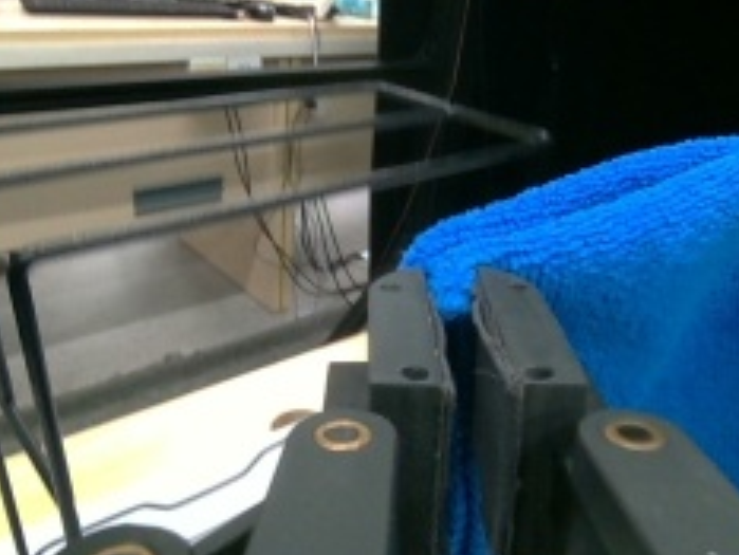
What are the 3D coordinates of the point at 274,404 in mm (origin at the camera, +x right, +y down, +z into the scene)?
(-78, 104, 562)

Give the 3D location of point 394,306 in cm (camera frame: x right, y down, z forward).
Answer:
(0.4, 0.4, 9.7)

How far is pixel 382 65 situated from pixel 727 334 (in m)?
1.266

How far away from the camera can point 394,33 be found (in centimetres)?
139.4

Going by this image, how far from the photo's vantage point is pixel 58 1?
4.733ft

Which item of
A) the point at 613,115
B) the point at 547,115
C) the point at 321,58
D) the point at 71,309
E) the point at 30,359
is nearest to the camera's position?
the point at 30,359

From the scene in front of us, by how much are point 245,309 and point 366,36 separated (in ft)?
2.535

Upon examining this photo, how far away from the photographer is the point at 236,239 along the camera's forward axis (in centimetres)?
193.3

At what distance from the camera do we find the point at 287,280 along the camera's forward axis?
1.850 metres

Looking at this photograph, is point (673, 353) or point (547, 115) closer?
point (673, 353)

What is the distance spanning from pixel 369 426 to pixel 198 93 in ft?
3.703

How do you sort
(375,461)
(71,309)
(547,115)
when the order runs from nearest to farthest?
(375,461) → (547,115) → (71,309)

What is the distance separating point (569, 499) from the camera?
0.246 ft

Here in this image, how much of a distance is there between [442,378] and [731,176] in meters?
0.103

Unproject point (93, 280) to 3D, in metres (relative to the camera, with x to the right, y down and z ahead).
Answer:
(-0.772, 0.010, 1.935)

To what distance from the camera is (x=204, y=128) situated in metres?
1.537

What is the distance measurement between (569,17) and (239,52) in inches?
26.99

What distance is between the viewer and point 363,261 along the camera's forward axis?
207.8cm

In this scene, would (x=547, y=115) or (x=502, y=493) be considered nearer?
(x=502, y=493)

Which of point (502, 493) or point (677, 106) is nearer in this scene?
point (502, 493)

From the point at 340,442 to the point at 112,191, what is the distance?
1.505 metres

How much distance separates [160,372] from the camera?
5.237ft

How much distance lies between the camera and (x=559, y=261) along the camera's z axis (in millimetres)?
115
